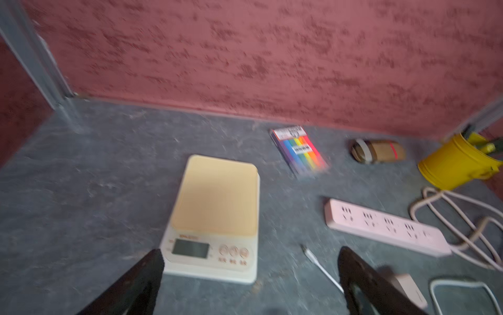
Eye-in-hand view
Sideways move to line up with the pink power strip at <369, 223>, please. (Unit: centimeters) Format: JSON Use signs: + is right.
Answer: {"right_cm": 21.8}
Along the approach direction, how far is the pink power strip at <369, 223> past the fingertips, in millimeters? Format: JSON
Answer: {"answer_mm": 172}
